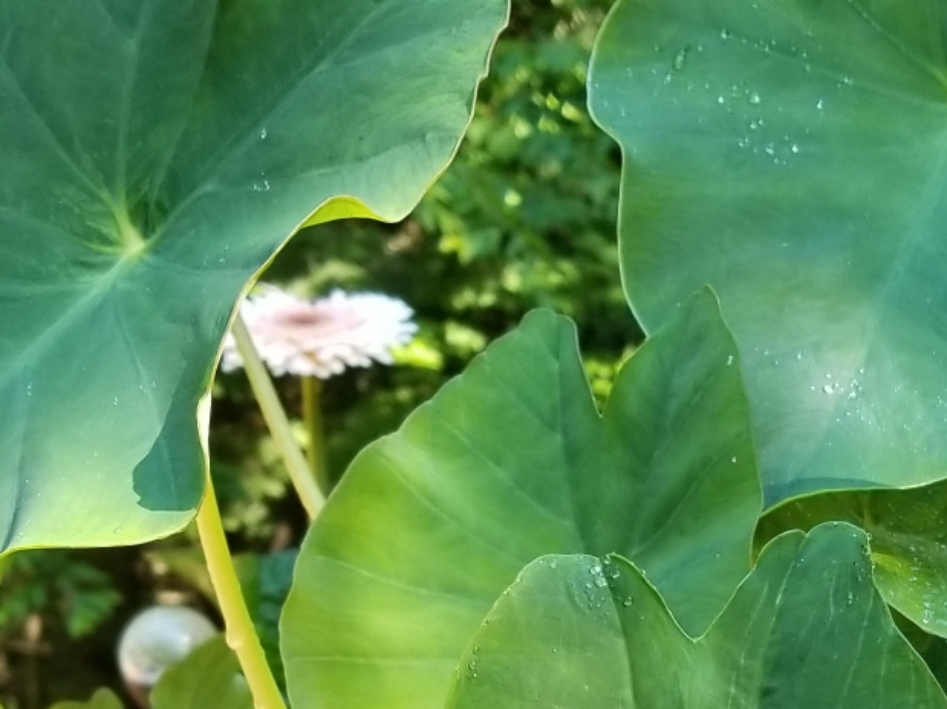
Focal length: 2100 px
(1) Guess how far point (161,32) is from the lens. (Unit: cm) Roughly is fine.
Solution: 101
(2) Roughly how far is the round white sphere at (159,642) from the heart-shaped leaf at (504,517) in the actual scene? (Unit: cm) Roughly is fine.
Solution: 116
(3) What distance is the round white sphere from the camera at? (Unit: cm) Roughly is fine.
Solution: 208
